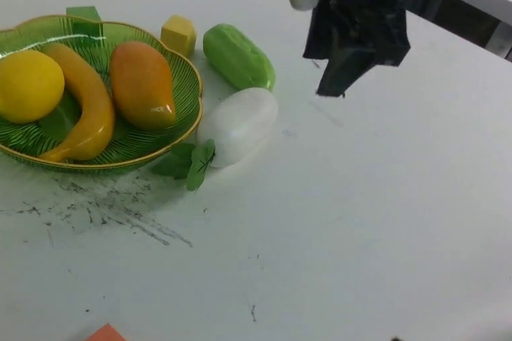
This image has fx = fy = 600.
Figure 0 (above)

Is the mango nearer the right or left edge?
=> Left
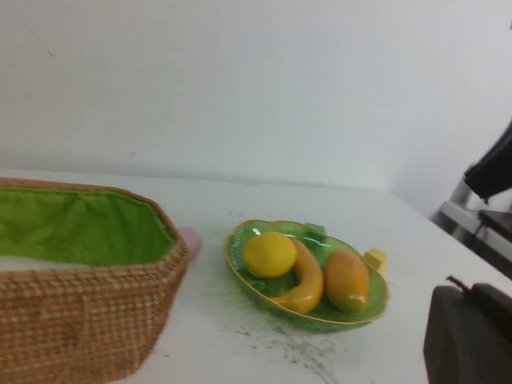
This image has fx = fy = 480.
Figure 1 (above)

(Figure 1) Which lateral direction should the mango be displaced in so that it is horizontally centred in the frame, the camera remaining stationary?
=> Left
